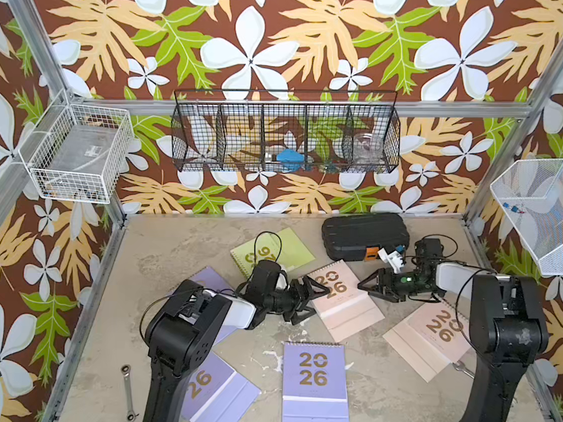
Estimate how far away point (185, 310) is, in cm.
63.2
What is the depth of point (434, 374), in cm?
90.1
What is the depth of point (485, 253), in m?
1.20
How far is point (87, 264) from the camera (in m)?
1.09
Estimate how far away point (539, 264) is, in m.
0.73
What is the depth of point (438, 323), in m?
0.97
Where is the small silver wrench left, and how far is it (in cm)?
(126, 369), 90.2 cm
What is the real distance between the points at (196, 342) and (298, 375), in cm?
39.6
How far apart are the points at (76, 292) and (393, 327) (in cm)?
87.0
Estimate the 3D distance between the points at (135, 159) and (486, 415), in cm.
107.1
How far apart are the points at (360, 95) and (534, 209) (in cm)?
54.9
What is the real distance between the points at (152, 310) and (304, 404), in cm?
46.4
